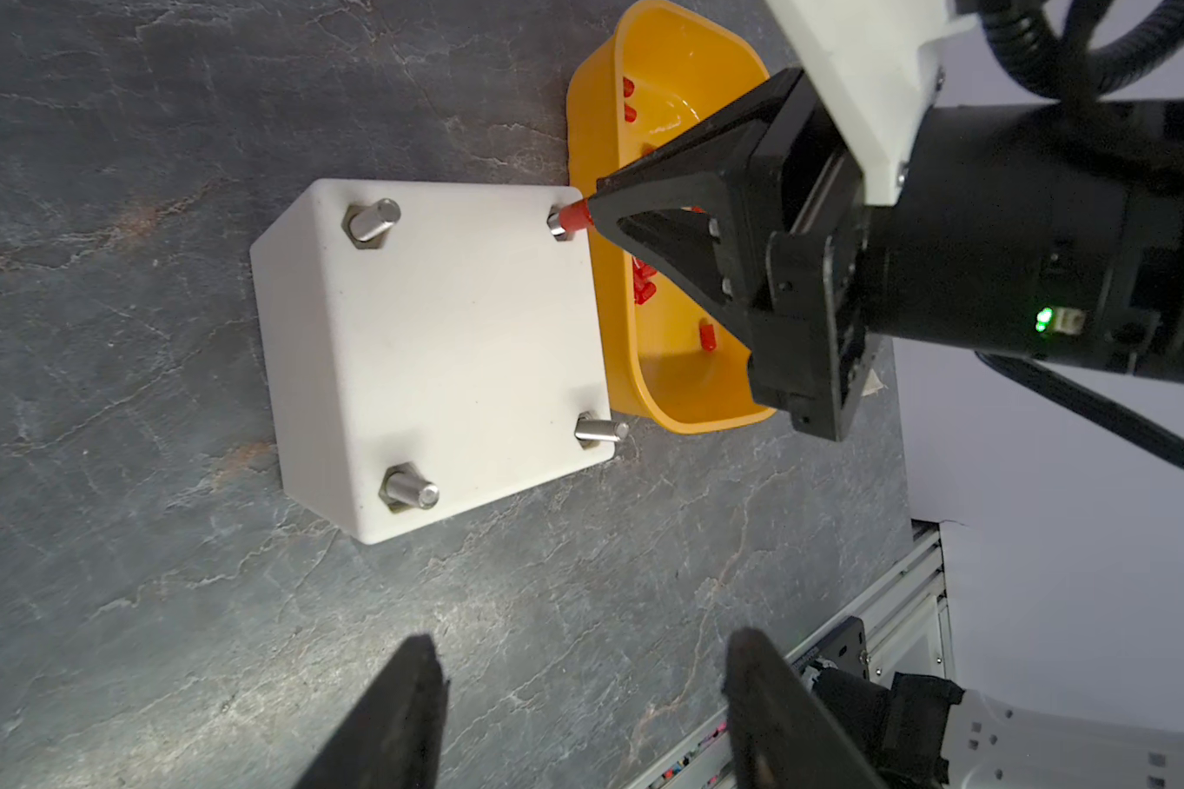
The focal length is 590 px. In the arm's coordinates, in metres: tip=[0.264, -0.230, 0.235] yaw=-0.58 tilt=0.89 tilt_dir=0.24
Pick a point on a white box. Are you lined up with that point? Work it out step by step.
White box: at (430, 337)
Spot straight below the gripper: (260, 511)
Gap right in the picture ≈ 0.023 m
Gap up in the picture ≈ 0.063 m
Picture right, in the arm's axes = (cos(yaw), sin(yaw)) = (cos(-0.58), sin(-0.58)) = (0.836, -0.548)
Picture up, in the arm's axes = (-sin(yaw), cos(yaw)) = (0.548, 0.836)
Move = gap right × picture right + gap up × picture up = 0.023 × (0.836, -0.548) + 0.063 × (0.548, 0.836) = (0.054, 0.040) m
New position = tip + move = (0.264, -0.230) + (0.054, 0.040) = (0.318, -0.190) m
Length of the move = √(0.054² + 0.040²) = 0.067 m
Lined up (within 0.02 m)? 0.067 ≥ 0.02, so no
